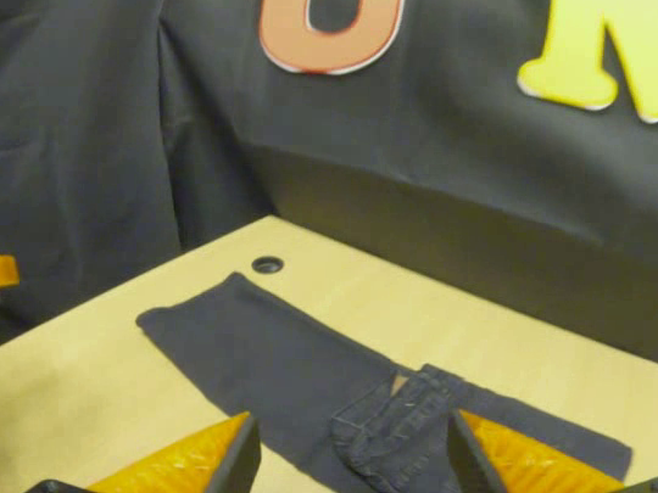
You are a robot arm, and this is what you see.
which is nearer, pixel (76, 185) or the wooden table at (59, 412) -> The wooden table at (59, 412) sits closer.
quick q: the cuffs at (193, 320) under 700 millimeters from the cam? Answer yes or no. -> yes
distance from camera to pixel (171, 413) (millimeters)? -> Looks like 383 millimeters.
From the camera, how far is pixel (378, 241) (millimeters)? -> Estimated at 725 millimeters.
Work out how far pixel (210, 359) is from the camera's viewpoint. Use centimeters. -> 46.2 centimeters.
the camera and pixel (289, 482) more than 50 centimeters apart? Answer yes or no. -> no
